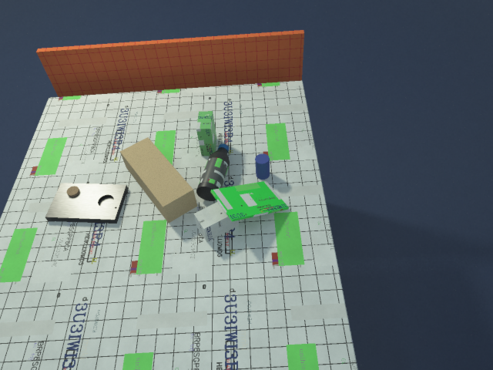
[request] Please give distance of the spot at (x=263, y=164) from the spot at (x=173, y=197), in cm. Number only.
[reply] 25
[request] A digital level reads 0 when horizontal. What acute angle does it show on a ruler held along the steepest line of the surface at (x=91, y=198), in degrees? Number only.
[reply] 0
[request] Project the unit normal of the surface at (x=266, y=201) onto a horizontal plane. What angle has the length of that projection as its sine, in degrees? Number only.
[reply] 24
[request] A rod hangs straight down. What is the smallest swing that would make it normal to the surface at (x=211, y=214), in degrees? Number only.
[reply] 0
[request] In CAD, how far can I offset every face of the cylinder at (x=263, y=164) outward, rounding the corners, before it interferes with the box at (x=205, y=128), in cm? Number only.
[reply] 14
